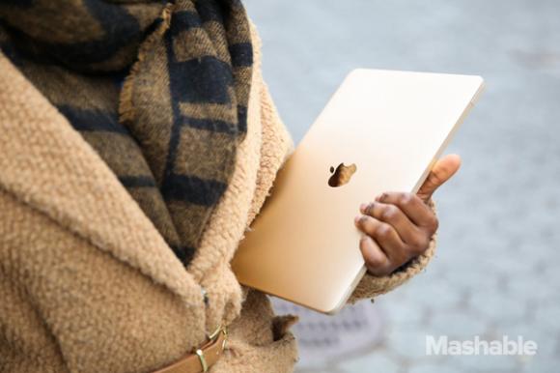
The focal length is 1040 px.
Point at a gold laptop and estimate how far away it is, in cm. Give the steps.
Position in the image: (348, 178)
Opposite edges: (261, 290), (433, 73)
Apparent size = √((433 − 261)² + (290 − 73)²) = 277 px
Real size ≈ 27.0 cm
Depth = focal length × real size / apparent size = 1040 × 27.0 / 277 = 101.4 cm
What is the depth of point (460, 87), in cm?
99.6
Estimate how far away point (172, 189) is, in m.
0.914
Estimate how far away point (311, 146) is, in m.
1.074
